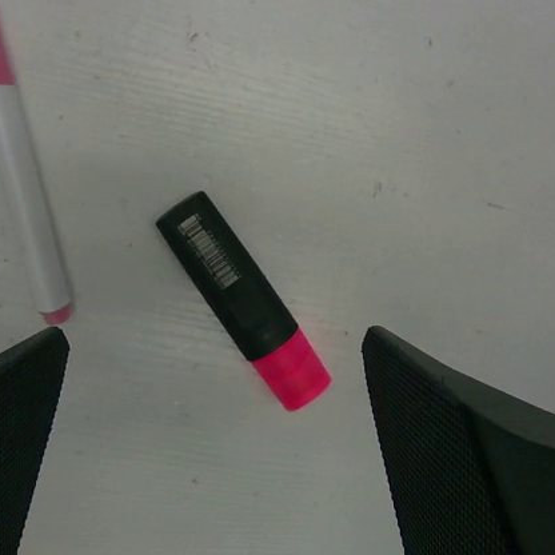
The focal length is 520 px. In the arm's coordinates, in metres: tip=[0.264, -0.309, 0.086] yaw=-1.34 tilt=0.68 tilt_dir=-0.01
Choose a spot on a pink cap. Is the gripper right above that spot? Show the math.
Pink cap: pixel (295, 374)
Going straight down, the gripper lands at: (179, 303)
Error right in the image ≈ 0.049 m
Error up in the image ≈ -0.030 m
Image right, in the arm's axes = (cos(yaw), sin(yaw)) = (cos(-1.34), sin(-1.34)) = (0.229, -0.973)
Image up, in the arm's axes = (-sin(yaw), cos(yaw)) = (0.973, 0.229)
Move = error right × image right + error up × image up = 0.049 × (0.229, -0.973) + (-0.030) × (0.973, 0.229) = (-0.018, -0.055) m
New position = tip + move = (0.264, -0.309) + (-0.018, -0.055) = (0.246, -0.364) m
Length of the move = √((-0.018)² + (-0.055)²) = 0.058 m
Lined up (within 0.02 m)? 0.058 ≥ 0.02, so no
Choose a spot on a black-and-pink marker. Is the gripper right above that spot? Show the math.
Black-and-pink marker: pixel (220, 267)
Going straight down, the gripper lands at: (179, 303)
Error right in the image ≈ 0.016 m
Error up in the image ≈ 0.018 m
Image right, in the arm's axes = (cos(yaw), sin(yaw)) = (cos(-1.34), sin(-1.34)) = (0.229, -0.973)
Image up, in the arm's axes = (-sin(yaw), cos(yaw)) = (0.973, 0.229)
Move = error right × image right + error up × image up = 0.016 × (0.229, -0.973) + 0.018 × (0.973, 0.229) = (0.021, -0.011) m
New position = tip + move = (0.264, -0.309) + (0.021, -0.011) = (0.285, -0.320) m
Length of the move = √(0.021² + (-0.011)²) = 0.024 m
Lined up (within 0.02 m)? 0.024 ≥ 0.02, so no
